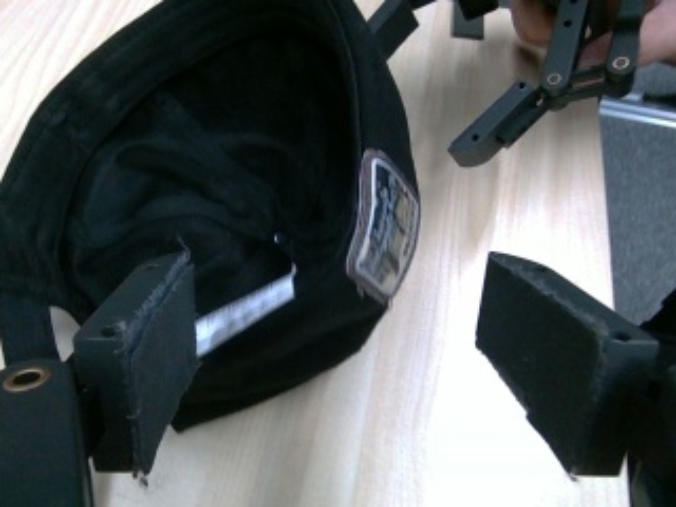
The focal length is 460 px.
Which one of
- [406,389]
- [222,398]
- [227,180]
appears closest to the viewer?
[222,398]

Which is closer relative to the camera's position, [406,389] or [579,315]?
[579,315]

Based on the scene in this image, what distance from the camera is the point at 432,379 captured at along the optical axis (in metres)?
0.207

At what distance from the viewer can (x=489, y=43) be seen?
1.049 feet

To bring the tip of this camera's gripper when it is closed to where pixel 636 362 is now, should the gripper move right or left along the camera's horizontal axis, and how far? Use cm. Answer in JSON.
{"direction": "right", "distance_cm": 4.5}

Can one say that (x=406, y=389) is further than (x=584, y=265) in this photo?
No

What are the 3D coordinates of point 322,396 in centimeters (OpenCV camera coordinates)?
(-0.7, 6.2, 20.0)

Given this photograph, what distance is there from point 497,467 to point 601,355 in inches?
5.61

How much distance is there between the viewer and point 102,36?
300 millimetres

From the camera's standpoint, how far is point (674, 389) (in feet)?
0.213

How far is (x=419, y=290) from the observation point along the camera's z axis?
0.748 feet

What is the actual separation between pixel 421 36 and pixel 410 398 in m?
0.242

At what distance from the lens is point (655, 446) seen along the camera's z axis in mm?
68

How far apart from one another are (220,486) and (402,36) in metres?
0.233

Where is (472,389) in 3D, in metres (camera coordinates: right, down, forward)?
(0.058, 0.060, 0.207)

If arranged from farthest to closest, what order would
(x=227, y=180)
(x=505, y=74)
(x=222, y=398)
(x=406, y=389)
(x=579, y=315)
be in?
(x=505, y=74)
(x=227, y=180)
(x=406, y=389)
(x=222, y=398)
(x=579, y=315)

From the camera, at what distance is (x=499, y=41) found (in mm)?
322

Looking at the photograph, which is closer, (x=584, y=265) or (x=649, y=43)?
(x=649, y=43)

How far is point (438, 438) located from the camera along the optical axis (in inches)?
7.71

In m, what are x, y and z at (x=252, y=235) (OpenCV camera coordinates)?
(-0.043, -0.009, 0.225)

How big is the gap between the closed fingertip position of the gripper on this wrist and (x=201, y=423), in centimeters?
11.4

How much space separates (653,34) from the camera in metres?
0.204

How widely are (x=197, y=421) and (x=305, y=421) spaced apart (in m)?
0.045

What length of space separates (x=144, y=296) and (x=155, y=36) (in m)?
0.162

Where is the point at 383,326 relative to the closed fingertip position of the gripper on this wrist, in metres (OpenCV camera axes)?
(0.021, 0.027, 0.103)

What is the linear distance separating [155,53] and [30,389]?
0.179 meters

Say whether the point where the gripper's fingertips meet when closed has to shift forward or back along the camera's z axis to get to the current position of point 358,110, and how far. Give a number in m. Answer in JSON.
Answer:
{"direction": "forward", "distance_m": 0.032}
